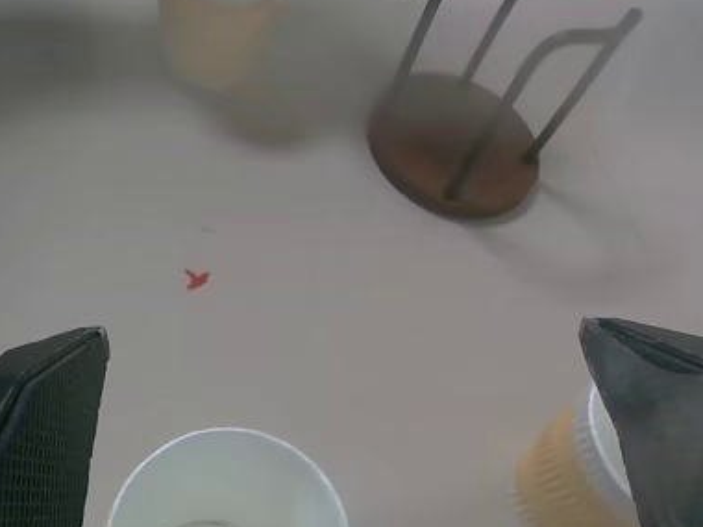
Question: how far the spot at pixel (433, 246) from the spot at pixel (465, 56)
In centimetres, please. Answer in JSON.
Answer: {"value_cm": 15.0}

Question: Determine whether the spot at pixel (465, 56) is positioned farther from the camera than the spot at pixel (198, 85). Answer in JSON.
Answer: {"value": true}

Question: Estimate the distance from the camera to the spot at pixel (433, 246). In centimetres, please. Answer in JSON.
Answer: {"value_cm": 39.8}

Question: how far between the spot at pixel (239, 84) and the spot at pixel (639, 459)
In centimetres, please. Answer in JSON.
Answer: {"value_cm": 36.6}

Question: Depth-wise, the spot at pixel (239, 84) or the spot at pixel (639, 459): which comes first? Answer in JSON.
Answer: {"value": "spot at pixel (639, 459)"}

Question: In this picture, how far from the camera is the spot at pixel (276, 498)? In centimetres, please. Answer in JSON.
Answer: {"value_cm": 26.1}

